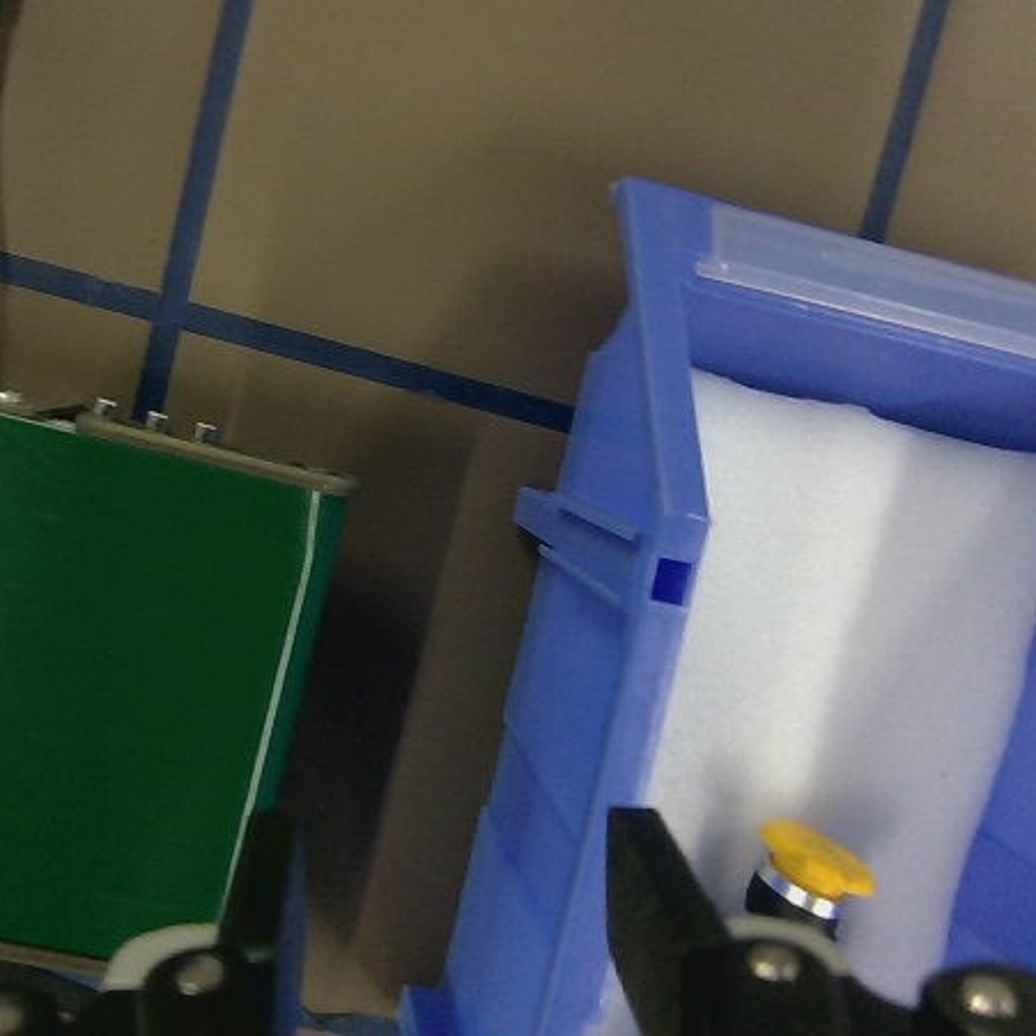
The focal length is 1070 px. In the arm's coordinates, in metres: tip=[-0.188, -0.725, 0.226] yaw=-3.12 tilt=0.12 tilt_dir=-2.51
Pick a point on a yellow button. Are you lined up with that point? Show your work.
Yellow button: pixel (812, 862)
Where the gripper would land: (348, 621)
Error right in the picture ≈ 0.146 m
Error up in the picture ≈ -0.076 m
Picture right, in the arm's axes = (cos(yaw), sin(yaw)) = (cos(-3.12), sin(-3.12)) = (-1.000, -0.022)
Picture up, in the arm's axes = (-sin(yaw), cos(yaw)) = (0.022, -1.000)
Move = error right × picture right + error up × picture up = 0.146 × (-1.000, -0.022) + (-0.076) × (0.022, -1.000) = (-0.148, 0.073) m
Goal = tip + move = (-0.188, -0.725) + (-0.148, 0.073) = (-0.336, -0.652) m
Length of the move = √((-0.148)² + 0.073²) = 0.165 m
Lined up (within 0.02 m)? 0.165 ≥ 0.02, so no
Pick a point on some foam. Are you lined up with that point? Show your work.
Foam: pixel (871, 593)
Where the gripper would land: (348, 621)
Error right in the picture ≈ 0.180 m
Error up in the picture ≈ 0.007 m
Picture right, in the arm's axes = (cos(yaw), sin(yaw)) = (cos(-3.12), sin(-3.12)) = (-1.000, -0.022)
Picture up, in the arm's axes = (-sin(yaw), cos(yaw)) = (0.022, -1.000)
Move = error right × picture right + error up × picture up = 0.180 × (-1.000, -0.022) + 0.007 × (0.022, -1.000) = (-0.180, -0.011) m
Goal = tip + move = (-0.188, -0.725) + (-0.180, -0.011) = (-0.368, -0.736) m
Length of the move = √((-0.180)² + (-0.011)²) = 0.180 m
Lined up (within 0.02 m)? 0.180 ≥ 0.02, so no
